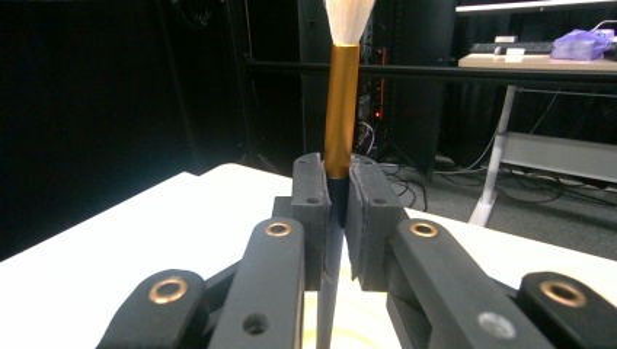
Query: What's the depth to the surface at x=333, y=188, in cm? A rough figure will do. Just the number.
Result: 11
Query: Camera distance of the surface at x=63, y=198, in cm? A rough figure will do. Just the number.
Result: 104
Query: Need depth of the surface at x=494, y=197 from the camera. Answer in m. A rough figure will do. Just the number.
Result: 1.55
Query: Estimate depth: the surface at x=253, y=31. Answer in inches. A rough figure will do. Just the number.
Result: 53
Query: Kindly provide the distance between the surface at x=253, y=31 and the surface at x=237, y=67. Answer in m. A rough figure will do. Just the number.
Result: 0.17
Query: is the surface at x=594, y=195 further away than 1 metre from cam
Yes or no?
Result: yes
